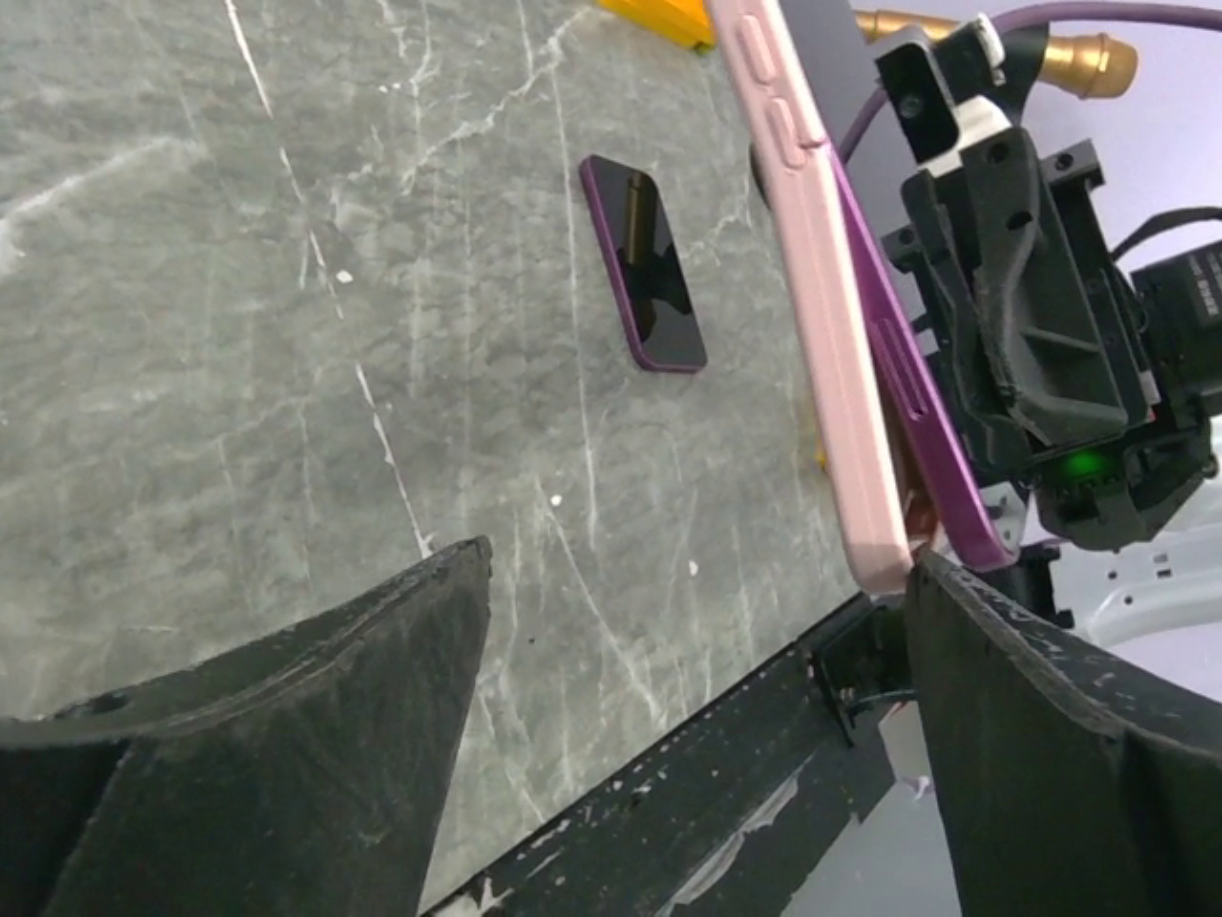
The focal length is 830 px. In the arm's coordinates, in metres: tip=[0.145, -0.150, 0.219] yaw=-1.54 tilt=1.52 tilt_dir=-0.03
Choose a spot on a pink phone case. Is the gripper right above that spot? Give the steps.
Pink phone case: pixel (865, 491)
Spot straight below the gripper: (193, 751)
Offset right in the image ~ 0.006 m
Offset up in the image ~ 0.006 m
Image right, in the arm's axes = (cos(yaw), sin(yaw)) = (cos(-1.54), sin(-1.54)) = (0.031, -1.000)
Image up, in the arm's axes = (-sin(yaw), cos(yaw)) = (1.000, 0.031)
Move = offset right * image right + offset up * image up = 0.006 * (0.031, -1.000) + 0.006 * (1.000, 0.031) = (0.006, -0.006) m
Target = tip + move = (0.145, -0.150) + (0.006, -0.006) = (0.151, -0.156) m
Length of the move = sqrt(0.006**2 + (-0.006)**2) = 0.008 m
Lined up (within 0.02 m)? 0.008 < 0.02, so yes
